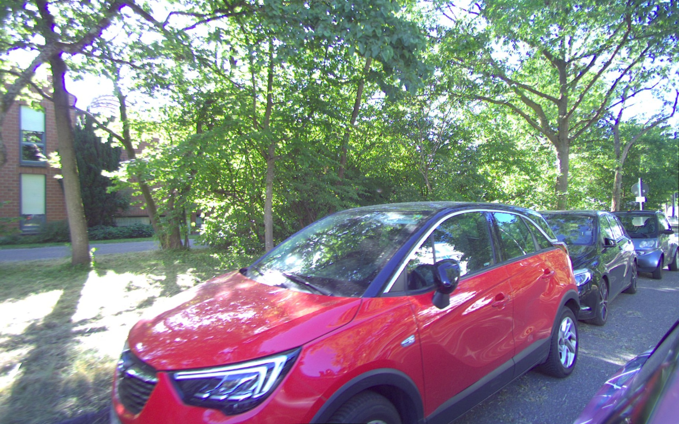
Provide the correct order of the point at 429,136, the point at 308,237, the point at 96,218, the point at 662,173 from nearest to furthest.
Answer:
the point at 308,237
the point at 429,136
the point at 96,218
the point at 662,173

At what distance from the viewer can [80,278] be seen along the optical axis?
21.7 feet

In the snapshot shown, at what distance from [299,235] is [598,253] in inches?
169

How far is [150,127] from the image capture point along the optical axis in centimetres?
1123

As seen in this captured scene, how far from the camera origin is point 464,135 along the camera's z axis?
34.9 feet

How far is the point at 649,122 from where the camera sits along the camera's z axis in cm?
2410

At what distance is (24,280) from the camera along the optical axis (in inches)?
246

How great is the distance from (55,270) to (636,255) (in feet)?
38.0

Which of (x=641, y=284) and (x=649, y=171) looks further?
(x=649, y=171)

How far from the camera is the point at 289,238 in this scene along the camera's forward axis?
305 centimetres

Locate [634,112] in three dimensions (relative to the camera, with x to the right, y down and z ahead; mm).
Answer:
(20496, -6251, 24007)

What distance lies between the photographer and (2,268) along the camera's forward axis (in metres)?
7.65

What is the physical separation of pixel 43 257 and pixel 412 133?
1076 cm

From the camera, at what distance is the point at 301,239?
284 cm

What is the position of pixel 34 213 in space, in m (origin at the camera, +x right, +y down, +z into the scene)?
(-12.95, 0.23, 15.13)

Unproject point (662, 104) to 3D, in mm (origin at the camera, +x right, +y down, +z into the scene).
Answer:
(19626, -5959, 21022)

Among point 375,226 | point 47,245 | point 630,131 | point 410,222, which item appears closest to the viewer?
point 410,222

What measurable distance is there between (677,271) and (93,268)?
1359 cm

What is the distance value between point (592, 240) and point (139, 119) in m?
12.0

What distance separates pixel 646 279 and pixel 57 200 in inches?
803

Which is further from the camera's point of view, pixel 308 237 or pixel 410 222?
pixel 308 237

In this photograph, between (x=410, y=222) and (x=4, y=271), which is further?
(x=4, y=271)

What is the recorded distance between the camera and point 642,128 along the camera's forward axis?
24.4 metres
